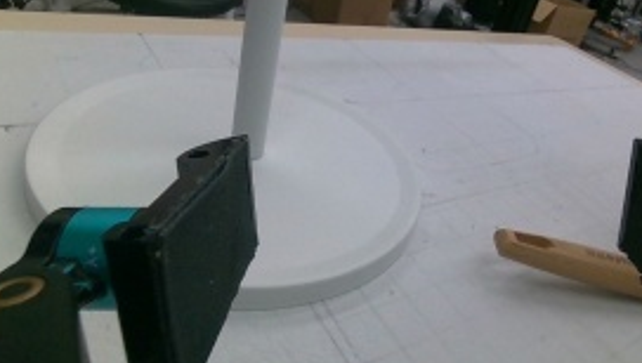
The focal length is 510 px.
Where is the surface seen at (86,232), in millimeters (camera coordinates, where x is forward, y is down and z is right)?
(81, 7, -34)

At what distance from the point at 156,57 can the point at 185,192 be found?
346 mm

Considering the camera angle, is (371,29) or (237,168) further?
(371,29)

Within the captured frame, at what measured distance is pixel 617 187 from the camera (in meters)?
0.379

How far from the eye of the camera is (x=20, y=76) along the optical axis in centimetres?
33.7

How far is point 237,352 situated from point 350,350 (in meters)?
0.044

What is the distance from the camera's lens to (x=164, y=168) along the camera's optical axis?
267 millimetres

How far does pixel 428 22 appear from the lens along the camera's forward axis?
2442mm

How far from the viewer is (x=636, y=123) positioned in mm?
511

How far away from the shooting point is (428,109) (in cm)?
42.3

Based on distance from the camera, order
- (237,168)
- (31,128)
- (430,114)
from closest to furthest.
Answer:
(237,168) < (31,128) < (430,114)

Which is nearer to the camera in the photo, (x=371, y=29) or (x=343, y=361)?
(x=343, y=361)

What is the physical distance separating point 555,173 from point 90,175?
31.3 centimetres

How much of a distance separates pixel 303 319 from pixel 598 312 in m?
0.156

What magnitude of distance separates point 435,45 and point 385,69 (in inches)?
5.07

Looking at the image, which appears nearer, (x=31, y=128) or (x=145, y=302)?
(x=145, y=302)

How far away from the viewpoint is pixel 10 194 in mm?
251

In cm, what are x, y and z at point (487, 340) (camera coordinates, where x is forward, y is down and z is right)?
(22.8, 7.2, 7.5)

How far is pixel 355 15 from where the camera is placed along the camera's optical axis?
7.332 ft

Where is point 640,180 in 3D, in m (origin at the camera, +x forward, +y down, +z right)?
(0.089, 0.000, 0.060)

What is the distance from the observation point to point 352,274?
23.6 cm

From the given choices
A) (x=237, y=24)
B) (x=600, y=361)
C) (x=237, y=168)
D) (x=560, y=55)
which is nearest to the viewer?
(x=237, y=168)
